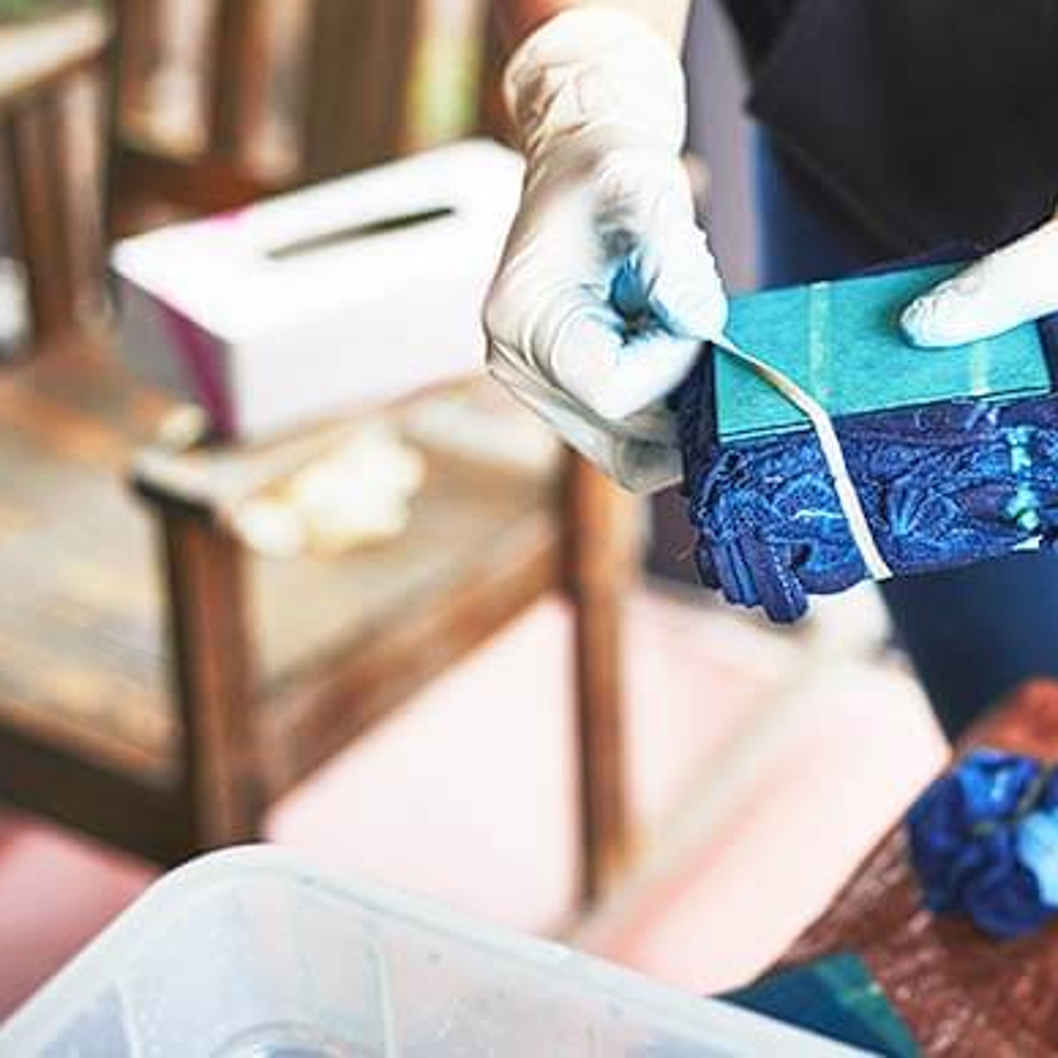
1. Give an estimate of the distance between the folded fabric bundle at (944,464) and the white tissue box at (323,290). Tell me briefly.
My estimate is 2.7 ft.
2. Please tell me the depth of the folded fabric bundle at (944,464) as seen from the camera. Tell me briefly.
The depth is 4.0 ft.
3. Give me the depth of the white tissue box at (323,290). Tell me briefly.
6.4 ft, roughly.
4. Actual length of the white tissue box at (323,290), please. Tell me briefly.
Estimated 0.7 ft.
